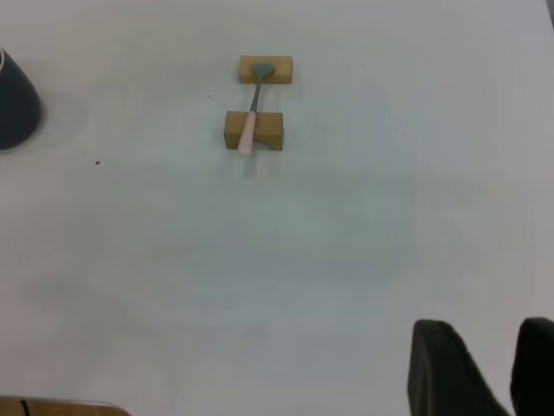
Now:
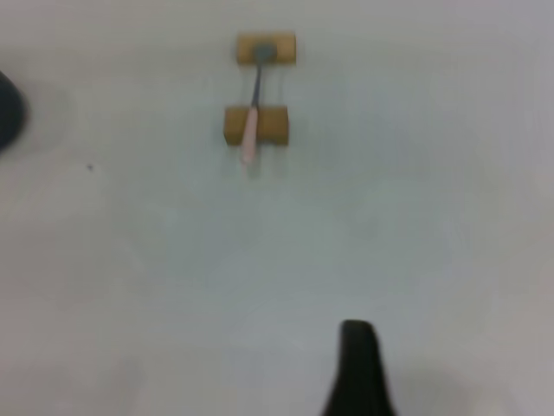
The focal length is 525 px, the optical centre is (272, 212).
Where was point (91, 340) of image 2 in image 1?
[84, 314]
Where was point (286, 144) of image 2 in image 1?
[280, 149]
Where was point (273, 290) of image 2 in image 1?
[264, 273]
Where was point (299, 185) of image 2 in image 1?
[291, 183]
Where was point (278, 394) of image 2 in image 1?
[264, 368]
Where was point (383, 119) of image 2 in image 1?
[369, 130]
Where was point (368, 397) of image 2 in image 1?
on the gripper
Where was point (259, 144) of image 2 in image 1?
[255, 146]
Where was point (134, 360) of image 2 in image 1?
[125, 333]
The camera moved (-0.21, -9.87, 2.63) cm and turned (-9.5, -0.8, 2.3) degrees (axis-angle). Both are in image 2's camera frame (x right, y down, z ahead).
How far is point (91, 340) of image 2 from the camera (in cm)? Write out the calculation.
Match in image 1: (84, 314)
Lens distortion: small
Corrected for the turn = (84, 314) rotated by (9.5, 0.8, -2.3) degrees = (98, 233)
Parallax in y = 233 − 340 = -107 px
Pixels from centre = 233 − 212 = 21 px
Depth = (focal length × move down − pixels from centre × move ahead) / parallax = (525 × (-9.87) − 21 × 2.63) / (-107) = (-5181.75 − 55.23) / (-107) = -5236.98 / (-107) = 48.9 cm
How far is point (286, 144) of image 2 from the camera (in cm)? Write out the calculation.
Match in image 1: (280, 149)
Lens distortion: small
Corrected for the turn = (280, 149) rotated by (9.5, 0.8, -2.3) degrees = (283, 58)
Parallax in y = 58 − 144 = -86 px
Pixels from centre = 58 − 212 = -154 px
Depth = (focal length × move down − pixels from centre × move ahead) / parallax = (525 × (-9.87) − (-154) × 2.63) / (-86) = (-5181.75 − (-405.02)) / (-86) = -4776.73 / (-86) = 55.5 cm
